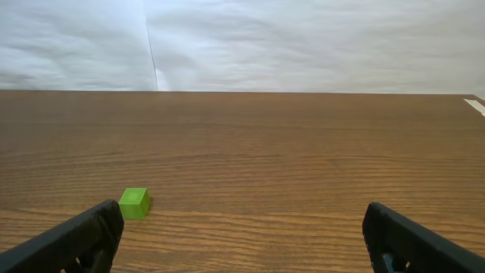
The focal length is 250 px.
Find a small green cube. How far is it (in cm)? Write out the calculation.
Location: (133, 202)
Endpoints: (134, 188), (134, 218)
Apparent size = 218 - 188 = 30 px
Real size ~ 3.5 cm
Depth = focal length * real size / apparent size = 250 * 3.5 / 30 = 29.2 cm
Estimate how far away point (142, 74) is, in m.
0.619
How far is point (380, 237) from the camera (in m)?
0.087
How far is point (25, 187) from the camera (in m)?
0.349
